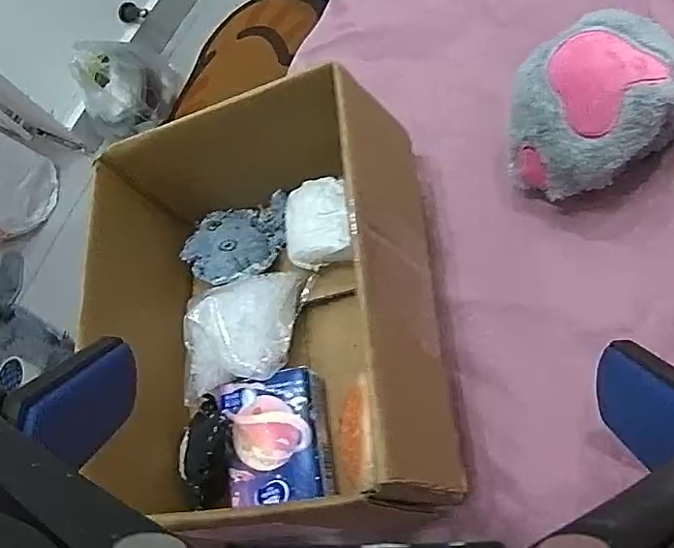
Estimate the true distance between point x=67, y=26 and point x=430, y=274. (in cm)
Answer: 114.3
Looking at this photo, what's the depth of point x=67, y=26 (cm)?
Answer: 123.0
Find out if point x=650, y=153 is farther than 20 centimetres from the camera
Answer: Yes
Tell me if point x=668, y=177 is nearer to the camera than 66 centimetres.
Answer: Yes
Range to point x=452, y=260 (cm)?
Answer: 35.9
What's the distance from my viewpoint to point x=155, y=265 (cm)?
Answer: 39.6
